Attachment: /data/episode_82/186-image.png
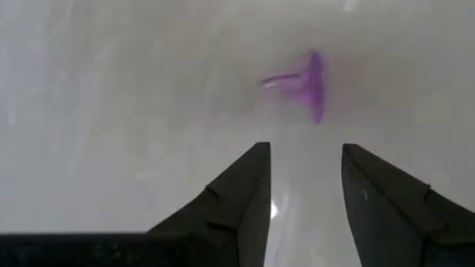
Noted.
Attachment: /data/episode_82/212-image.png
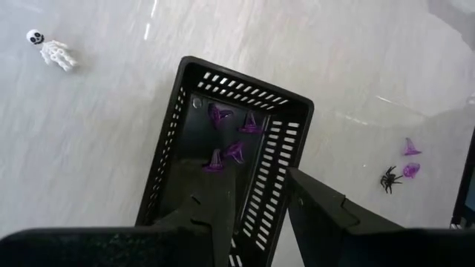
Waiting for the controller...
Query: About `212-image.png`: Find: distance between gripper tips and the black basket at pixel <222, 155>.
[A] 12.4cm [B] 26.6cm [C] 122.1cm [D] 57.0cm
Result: [A] 12.4cm
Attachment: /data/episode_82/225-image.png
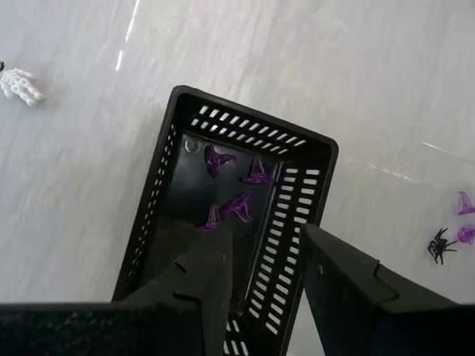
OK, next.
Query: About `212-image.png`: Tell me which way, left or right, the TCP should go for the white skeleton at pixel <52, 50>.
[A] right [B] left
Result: [B] left
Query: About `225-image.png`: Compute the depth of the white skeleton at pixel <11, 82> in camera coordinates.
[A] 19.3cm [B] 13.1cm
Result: [A] 19.3cm
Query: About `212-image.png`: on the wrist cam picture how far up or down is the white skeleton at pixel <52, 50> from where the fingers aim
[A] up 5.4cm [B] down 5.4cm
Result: [A] up 5.4cm
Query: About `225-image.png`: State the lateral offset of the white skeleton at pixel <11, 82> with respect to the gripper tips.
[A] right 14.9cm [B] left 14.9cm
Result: [B] left 14.9cm
